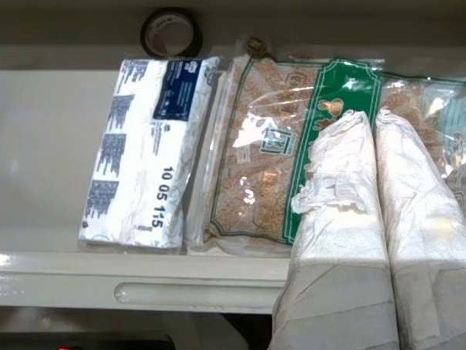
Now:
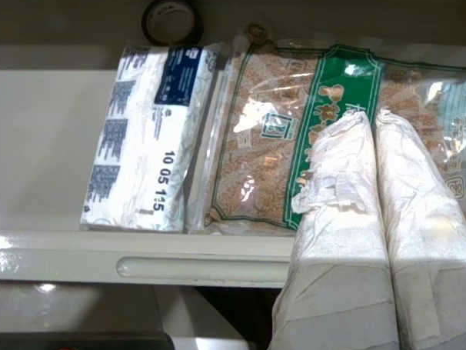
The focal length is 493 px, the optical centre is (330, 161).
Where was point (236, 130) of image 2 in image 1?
[235, 145]
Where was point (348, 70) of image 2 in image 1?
[348, 84]
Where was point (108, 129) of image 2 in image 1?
[107, 144]
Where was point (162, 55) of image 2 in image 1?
[161, 68]
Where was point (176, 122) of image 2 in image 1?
[175, 137]
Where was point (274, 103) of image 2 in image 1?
[274, 118]
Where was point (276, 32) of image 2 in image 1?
[275, 45]
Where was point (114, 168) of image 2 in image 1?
[113, 184]
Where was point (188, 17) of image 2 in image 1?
[187, 30]
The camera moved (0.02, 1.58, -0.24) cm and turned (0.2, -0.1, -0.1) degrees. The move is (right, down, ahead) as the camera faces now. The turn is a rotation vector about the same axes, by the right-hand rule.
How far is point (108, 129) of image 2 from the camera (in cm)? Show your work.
Match in image 1: (107, 144)
Lens distortion: small
Without the rotation = (107, 144) rotated by (-0.2, 0.1, 0.1) degrees = (108, 145)
Parallax in y = 145 − 129 = 16 px
Pixels from centre = 145 − 161 = -16 px
Depth = (focal length × move down − pixels from centre × move ahead) ÷ parallax = (493 × 1.58 − (-16) × (-0.24)) ÷ 16 = (778.94 − 3.84) ÷ 16 = 775.1 ÷ 16 = 48.4 cm
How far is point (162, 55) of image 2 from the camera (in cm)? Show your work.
Match in image 1: (161, 68)
Lens distortion: small
Without the rotation = (161, 68) rotated by (-0.2, 0.1, 0.1) degrees = (162, 70)
Parallax in y = 70 − 55 = 15 px
Pixels from centre = 70 − 161 = -91 px
Depth = (focal length × move down − pixels from centre × move ahead) ÷ parallax = (493 × 1.58 − (-91) × (-0.24)) ÷ 15 = (778.94 − 21.84) ÷ 15 = 757.1 ÷ 15 = 50.5 cm
